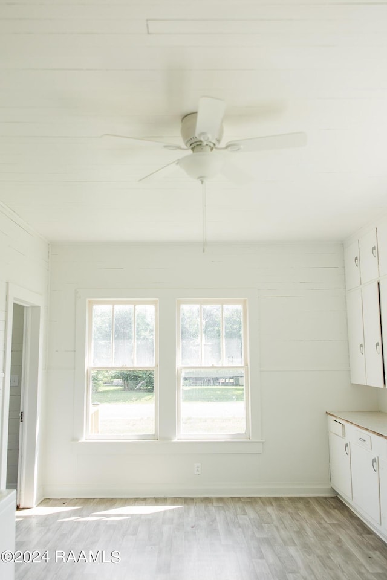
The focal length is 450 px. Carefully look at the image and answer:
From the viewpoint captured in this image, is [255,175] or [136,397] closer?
[255,175]

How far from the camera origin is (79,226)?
437cm

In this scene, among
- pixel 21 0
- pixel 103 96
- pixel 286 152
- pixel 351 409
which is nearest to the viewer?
pixel 21 0

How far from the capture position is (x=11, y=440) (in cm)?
492

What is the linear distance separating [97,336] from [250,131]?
321cm

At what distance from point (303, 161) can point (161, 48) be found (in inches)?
54.3

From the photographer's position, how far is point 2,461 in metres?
3.64

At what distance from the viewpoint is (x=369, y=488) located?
374cm

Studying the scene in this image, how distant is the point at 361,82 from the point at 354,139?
1.92 feet

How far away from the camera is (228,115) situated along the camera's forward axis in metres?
2.34

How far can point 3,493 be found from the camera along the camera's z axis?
2.15 m

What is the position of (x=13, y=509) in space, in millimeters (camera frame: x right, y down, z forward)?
(-868, 1057, 2148)

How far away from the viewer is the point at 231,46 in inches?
71.6

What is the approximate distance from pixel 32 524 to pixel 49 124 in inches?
134

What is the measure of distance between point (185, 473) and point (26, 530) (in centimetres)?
162

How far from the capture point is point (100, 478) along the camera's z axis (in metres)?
4.71

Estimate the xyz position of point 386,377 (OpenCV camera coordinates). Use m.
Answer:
(1.74, 0.79, 4.02)

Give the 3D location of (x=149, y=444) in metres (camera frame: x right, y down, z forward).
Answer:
(-0.47, 1.64, 4.74)

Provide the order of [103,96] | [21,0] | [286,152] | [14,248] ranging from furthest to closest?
[14,248] → [286,152] → [103,96] → [21,0]

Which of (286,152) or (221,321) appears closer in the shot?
(286,152)

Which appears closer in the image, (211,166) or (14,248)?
(211,166)

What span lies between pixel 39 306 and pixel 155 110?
2971 mm

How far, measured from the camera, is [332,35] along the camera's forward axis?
1766mm
